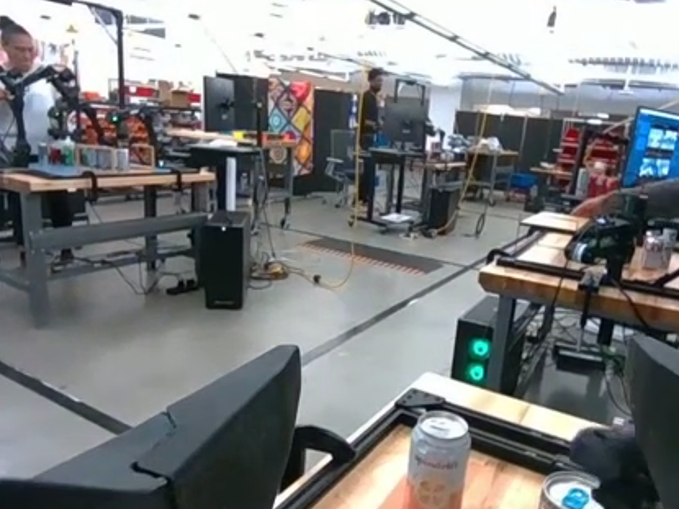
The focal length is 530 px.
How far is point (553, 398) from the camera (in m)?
2.691
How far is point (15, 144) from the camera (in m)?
3.118
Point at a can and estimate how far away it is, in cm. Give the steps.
Position in the image: (440, 439)
Endpoints: (408, 469), (465, 476)
Size in pixels = √((465 - 408)² + (476 - 469)²) = 57 px
Physical size ≈ 6.2 cm
Distance from the camera = focal length · physical size / size in pixels = 530 · 6.2 / 57 = 57.6 cm
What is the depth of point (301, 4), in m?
5.809
